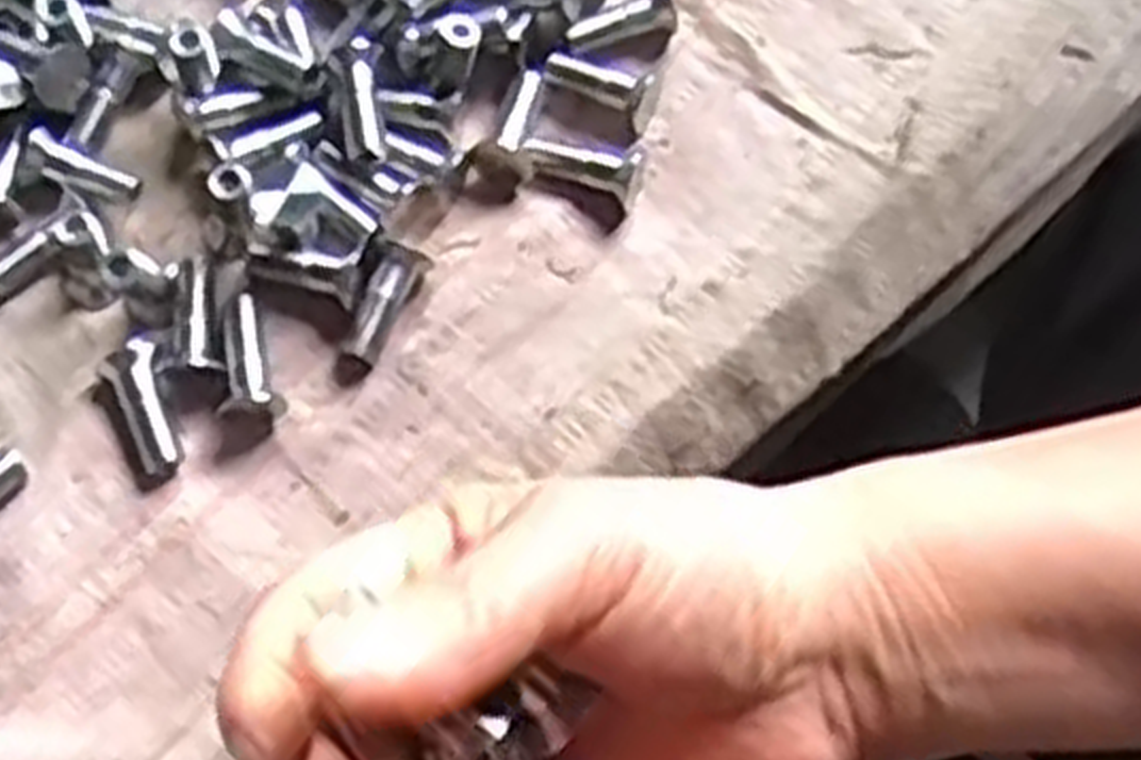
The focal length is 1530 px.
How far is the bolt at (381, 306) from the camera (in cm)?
43.4
